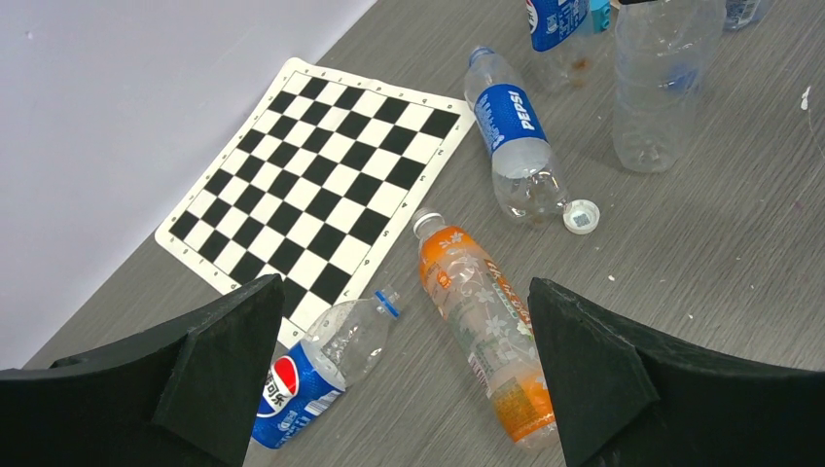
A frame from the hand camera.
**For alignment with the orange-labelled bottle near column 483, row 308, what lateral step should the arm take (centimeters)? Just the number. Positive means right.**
5.6

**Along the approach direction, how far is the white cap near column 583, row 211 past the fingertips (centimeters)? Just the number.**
17.9

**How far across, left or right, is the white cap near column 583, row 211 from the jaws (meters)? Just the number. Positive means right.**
0.159

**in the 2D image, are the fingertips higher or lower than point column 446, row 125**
lower

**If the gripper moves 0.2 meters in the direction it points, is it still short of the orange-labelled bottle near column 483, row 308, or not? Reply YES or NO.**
NO

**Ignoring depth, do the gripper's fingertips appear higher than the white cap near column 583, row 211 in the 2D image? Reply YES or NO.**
NO

